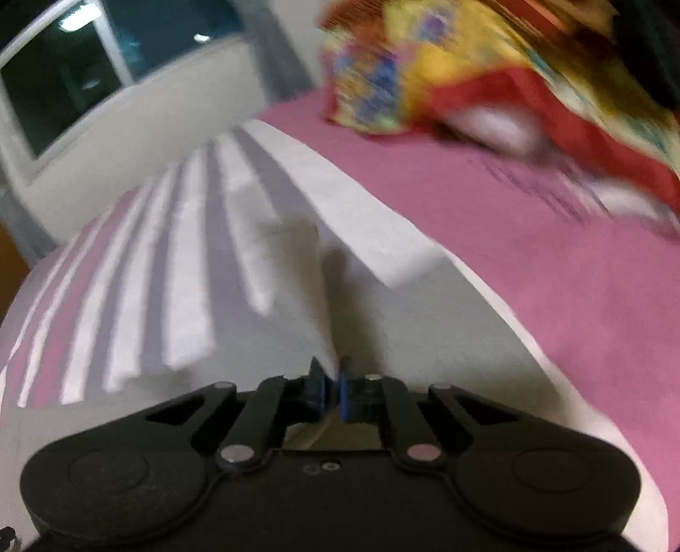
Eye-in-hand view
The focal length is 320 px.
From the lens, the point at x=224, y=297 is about 0.303 m away.
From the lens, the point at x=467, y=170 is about 0.337 m away.
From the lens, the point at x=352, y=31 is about 0.476 m away.
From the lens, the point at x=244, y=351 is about 0.246 m away.
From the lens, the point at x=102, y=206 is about 1.499 m away.
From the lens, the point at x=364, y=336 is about 0.221 m away.
